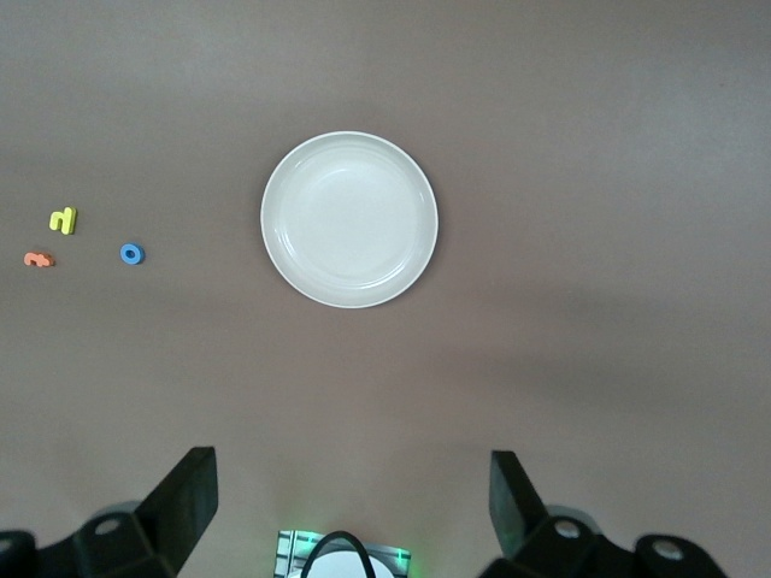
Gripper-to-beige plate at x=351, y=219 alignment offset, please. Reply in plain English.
2.9 cm to the left and 9.8 cm up, then it's aligned.
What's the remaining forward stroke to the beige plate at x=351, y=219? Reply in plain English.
39.3 cm or so.
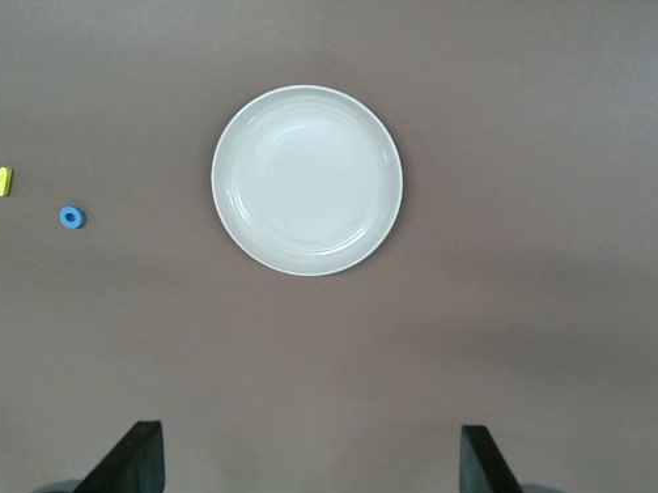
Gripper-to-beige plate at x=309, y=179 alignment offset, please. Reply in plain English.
2.9 cm to the left and 9.2 cm up, then it's aligned.
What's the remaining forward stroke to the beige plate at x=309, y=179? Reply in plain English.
39.6 cm or so.
